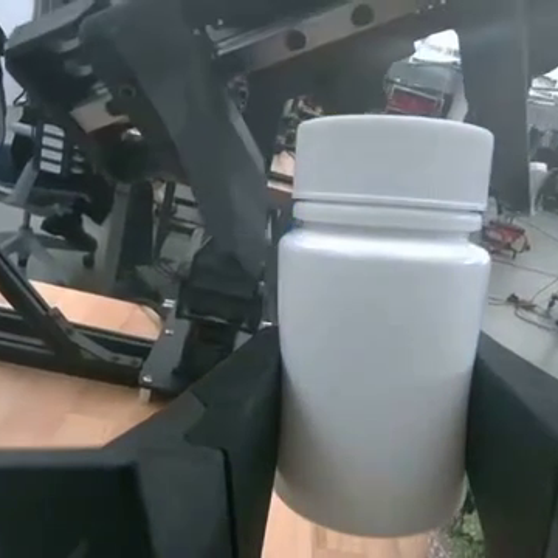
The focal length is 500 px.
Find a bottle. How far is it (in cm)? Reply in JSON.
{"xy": [385, 268], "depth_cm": 7.9}
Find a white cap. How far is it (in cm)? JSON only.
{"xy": [405, 161], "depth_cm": 7.8}
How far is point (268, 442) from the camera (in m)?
0.086
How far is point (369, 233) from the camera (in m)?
0.082
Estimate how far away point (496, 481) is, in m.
0.079
